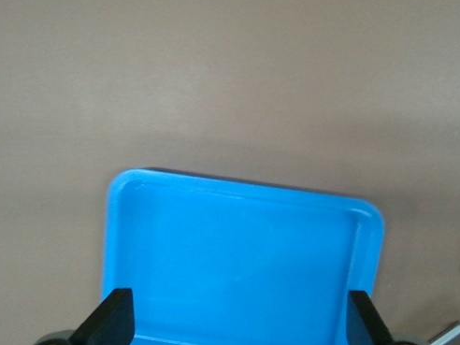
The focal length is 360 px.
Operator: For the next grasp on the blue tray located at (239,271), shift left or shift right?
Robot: left
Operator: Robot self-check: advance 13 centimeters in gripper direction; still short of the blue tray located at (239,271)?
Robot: yes
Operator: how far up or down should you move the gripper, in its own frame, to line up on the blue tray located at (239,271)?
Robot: 9.3 centimeters down
